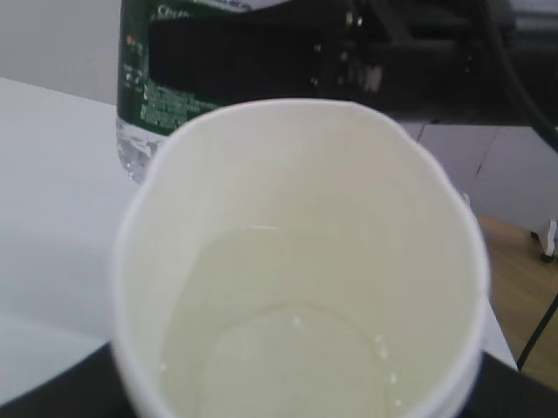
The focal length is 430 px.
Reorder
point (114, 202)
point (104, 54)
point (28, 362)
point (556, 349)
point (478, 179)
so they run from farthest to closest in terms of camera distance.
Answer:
point (478, 179) → point (556, 349) → point (104, 54) → point (114, 202) → point (28, 362)

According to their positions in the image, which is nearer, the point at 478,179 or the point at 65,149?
the point at 65,149

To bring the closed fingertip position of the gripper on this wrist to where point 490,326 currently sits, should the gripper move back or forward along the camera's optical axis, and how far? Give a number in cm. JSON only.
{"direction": "forward", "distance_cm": 19.8}

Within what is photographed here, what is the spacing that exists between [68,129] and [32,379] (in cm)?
30.7

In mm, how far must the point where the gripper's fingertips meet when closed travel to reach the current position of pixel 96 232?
242

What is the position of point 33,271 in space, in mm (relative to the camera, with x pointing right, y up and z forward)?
(-155, -48, 274)

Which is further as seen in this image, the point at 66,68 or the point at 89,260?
the point at 66,68

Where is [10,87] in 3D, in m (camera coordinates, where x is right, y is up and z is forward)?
(-0.320, 0.128, 0.517)

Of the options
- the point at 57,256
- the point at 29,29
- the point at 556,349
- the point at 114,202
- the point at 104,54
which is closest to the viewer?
the point at 57,256

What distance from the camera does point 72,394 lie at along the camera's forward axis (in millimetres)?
67

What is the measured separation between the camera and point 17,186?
0.348 metres

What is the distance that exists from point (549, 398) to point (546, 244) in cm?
221.8

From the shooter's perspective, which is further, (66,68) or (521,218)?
(521,218)

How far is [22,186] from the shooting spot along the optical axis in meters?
0.349

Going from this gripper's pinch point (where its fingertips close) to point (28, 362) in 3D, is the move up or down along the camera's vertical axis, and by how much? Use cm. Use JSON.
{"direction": "down", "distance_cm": 5.3}

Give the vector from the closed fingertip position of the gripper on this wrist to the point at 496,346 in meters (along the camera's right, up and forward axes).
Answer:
(0.150, -0.074, 0.182)

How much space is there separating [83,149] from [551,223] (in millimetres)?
2099

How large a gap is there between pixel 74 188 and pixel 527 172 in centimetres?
192.1

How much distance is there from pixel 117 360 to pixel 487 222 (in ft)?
7.059

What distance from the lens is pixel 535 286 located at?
174.9 cm

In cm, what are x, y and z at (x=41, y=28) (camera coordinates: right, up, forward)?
(-34.2, 24.0, 62.2)

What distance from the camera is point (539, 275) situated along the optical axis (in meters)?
1.825

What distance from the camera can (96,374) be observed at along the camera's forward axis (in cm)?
7.3

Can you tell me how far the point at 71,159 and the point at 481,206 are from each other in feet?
6.210

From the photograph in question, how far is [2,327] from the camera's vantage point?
0.232 m

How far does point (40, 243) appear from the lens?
297 mm

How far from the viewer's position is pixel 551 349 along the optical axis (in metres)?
1.444
